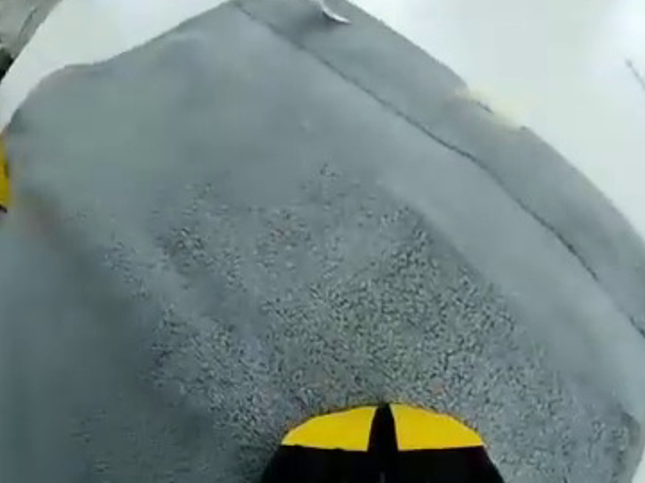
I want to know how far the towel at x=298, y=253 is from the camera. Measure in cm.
14.0 centimeters
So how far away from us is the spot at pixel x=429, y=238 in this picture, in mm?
147 millimeters
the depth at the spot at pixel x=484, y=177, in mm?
166 millimeters
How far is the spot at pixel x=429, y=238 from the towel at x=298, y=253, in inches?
2.1 inches
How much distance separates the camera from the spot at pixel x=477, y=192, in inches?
6.3 inches
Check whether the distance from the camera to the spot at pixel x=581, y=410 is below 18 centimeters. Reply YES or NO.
YES
